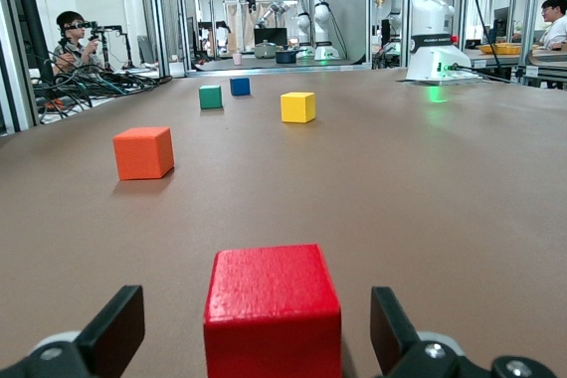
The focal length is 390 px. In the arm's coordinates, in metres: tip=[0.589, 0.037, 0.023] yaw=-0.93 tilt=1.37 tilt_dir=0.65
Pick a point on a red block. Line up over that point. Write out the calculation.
Red block: at (273, 312)
Going straight down, the gripper lands at: (258, 295)
Gap right in the image ≈ 0.008 m
Gap up in the image ≈ -0.025 m
Image right, in the arm's axes = (cos(yaw), sin(yaw)) = (cos(-0.93), sin(-0.93)) = (0.598, -0.802)
Image up, in the arm's axes = (-sin(yaw), cos(yaw)) = (0.802, 0.598)
Move = gap right × image right + gap up × image up = 0.008 × (0.598, -0.802) + (-0.025) × (0.802, 0.598) = (-0.015, -0.021) m
Target = tip + move = (0.589, 0.037) + (-0.015, -0.021) = (0.574, 0.016) m
Distance to move = √((-0.015)² + (-0.021)²) = 0.026 m
Already lined up (within 0.02 m)? 0.026 ≥ 0.02, so no
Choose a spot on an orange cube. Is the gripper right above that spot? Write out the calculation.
Orange cube: at (143, 152)
Going straight down, the gripper lands at: (258, 295)
Gap right in the image ≈ -0.141 m
Gap up in the image ≈ 0.263 m
Image right, in the arm's axes = (cos(yaw), sin(yaw)) = (cos(-0.93), sin(-0.93)) = (0.598, -0.802)
Image up, in the arm's axes = (-sin(yaw), cos(yaw)) = (0.802, 0.598)
Move = gap right × image right + gap up × image up = -0.141 × (0.598, -0.802) + 0.263 × (0.802, 0.598) = (0.127, 0.270) m
Target = tip + move = (0.589, 0.037) + (0.127, 0.270) = (0.716, 0.307) m
Distance to move = √(0.127² + 0.270²) = 0.298 m
Lined up (within 0.02 m)? 0.298 ≥ 0.02, so no
